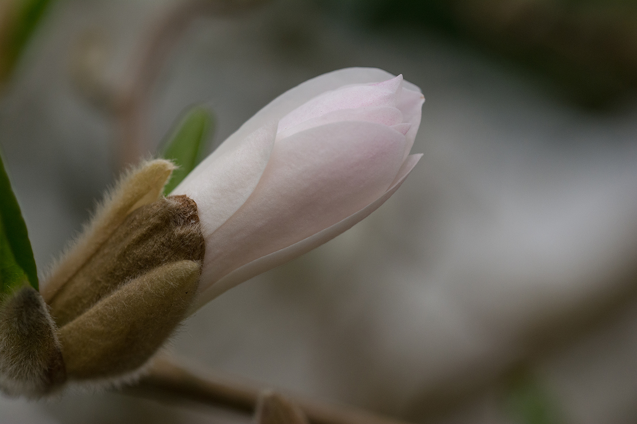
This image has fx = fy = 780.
- Please work out how wide the magnolia flower bud at (302,173) is. In inches, please. Number only.
= 0.7
- Tell me the distance between the magnolia flower bud at (302,173) and the hairy brown sheath at (132,254). In inches, please. Number only.
= 1.0
- Please, the length of the magnolia flower bud at (302,173), in inches? Number only.
= 1.4
- Give me a length estimate for the hairy brown sheath at (132,254). In inches, please. Number only.
= 0.9
